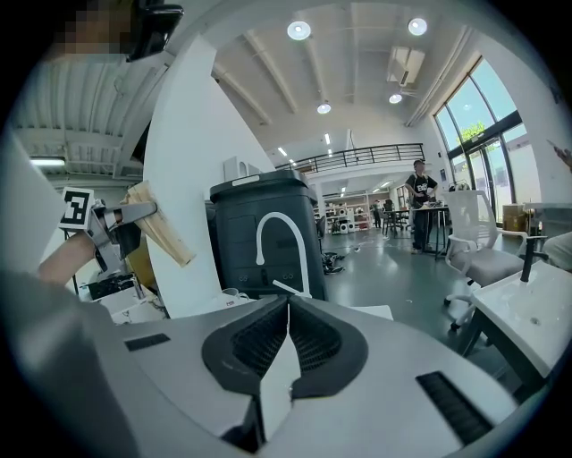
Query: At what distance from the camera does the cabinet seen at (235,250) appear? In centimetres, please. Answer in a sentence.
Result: The estimated depth of the cabinet seen at (235,250) from the camera is 65.3 centimetres.
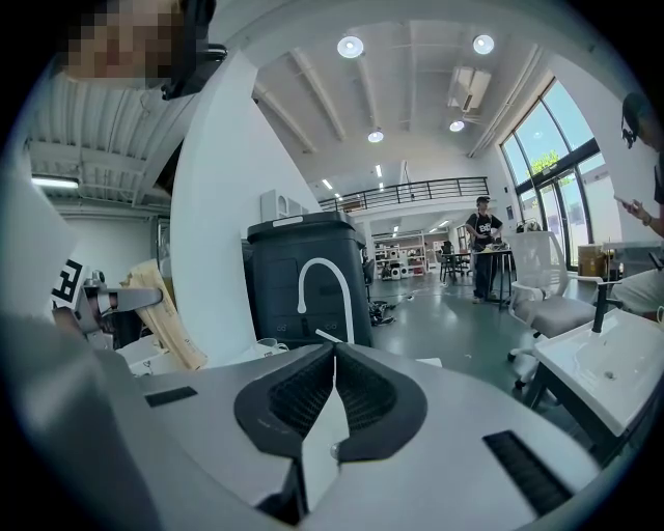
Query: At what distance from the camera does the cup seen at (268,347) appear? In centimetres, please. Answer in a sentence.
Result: The estimated depth of the cup seen at (268,347) from the camera is 43.6 centimetres.
